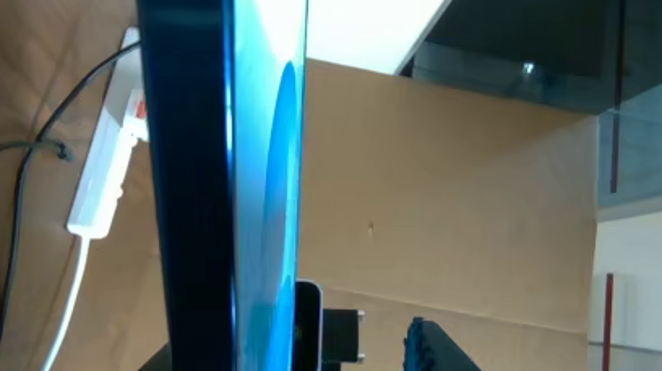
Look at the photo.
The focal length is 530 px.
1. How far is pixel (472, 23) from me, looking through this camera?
The depth is 41.3 inches.
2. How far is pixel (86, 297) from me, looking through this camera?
The depth is 23.5 inches.
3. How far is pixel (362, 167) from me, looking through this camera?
The depth is 38.3 inches.
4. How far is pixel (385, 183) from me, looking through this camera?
The depth is 38.3 inches.
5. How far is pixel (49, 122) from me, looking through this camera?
The depth is 15.2 inches.
